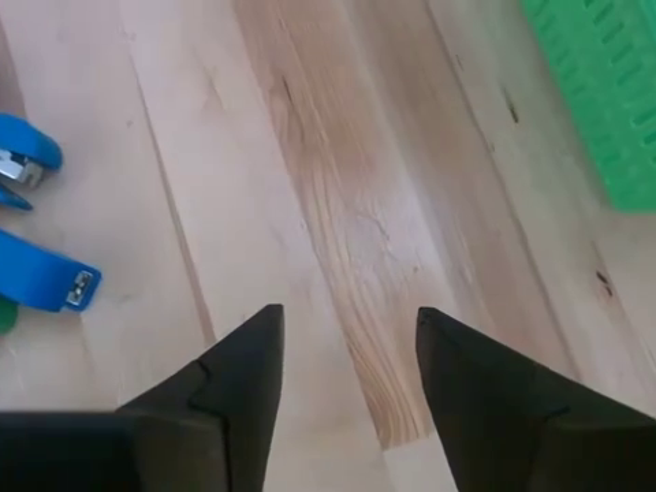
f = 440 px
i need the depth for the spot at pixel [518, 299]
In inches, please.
6.7
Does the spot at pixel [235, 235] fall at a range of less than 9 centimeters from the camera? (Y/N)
N
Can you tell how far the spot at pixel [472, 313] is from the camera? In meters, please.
0.168
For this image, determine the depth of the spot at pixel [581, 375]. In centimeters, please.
16.8
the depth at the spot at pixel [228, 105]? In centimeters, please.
17.1
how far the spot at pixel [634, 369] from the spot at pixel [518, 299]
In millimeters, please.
51
